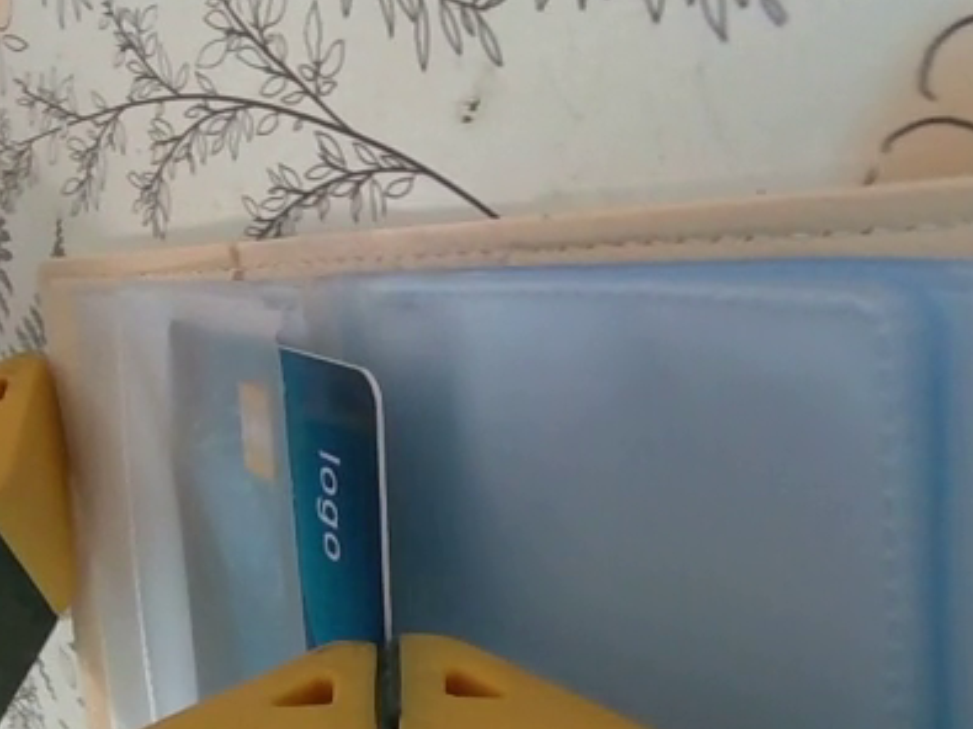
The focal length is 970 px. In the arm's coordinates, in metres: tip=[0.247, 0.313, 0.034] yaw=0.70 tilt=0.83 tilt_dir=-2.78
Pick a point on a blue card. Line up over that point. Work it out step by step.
Blue card: at (333, 513)
Where the gripper would land: (484, 639)
Error right in the picture ≈ -0.019 m
Error up in the picture ≈ 0.010 m
Picture right, in the arm's axes = (cos(yaw), sin(yaw)) = (cos(0.70), sin(0.70)) = (0.765, 0.644)
Picture up, in the arm's axes = (-sin(yaw), cos(yaw)) = (-0.644, 0.765)
Move = error right × picture right + error up × picture up = -0.019 × (0.765, 0.644) + 0.010 × (-0.644, 0.765) = (-0.021, -0.005) m
New position = tip + move = (0.247, 0.313) + (-0.021, -0.005) = (0.226, 0.308) m
Length of the move = √((-0.021)² + (-0.005)²) = 0.022 m
Lined up to begin with (within 0.02 m)? 0.022 ≥ 0.02, so no
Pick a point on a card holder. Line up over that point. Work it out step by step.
Card holder: at (703, 488)
Where the gripper would land: (484, 639)
Error right in the picture ≈ 0.024 m
Error up in the picture ≈ 0.023 m
Picture right, in the arm's axes = (cos(yaw), sin(yaw)) = (cos(0.70), sin(0.70)) = (0.765, 0.644)
Picture up, in the arm's axes = (-sin(yaw), cos(yaw)) = (-0.644, 0.765)
Move = error right × picture right + error up × picture up = 0.024 × (0.765, 0.644) + 0.023 × (-0.644, 0.765) = (0.004, 0.033) m
New position = tip + move = (0.247, 0.313) + (0.004, 0.033) = (0.251, 0.346) m
Length of the move = √(0.004² + 0.033²) = 0.033 m
Lined up to begin with (within 0.02 m)? 0.033 ≥ 0.02, so no
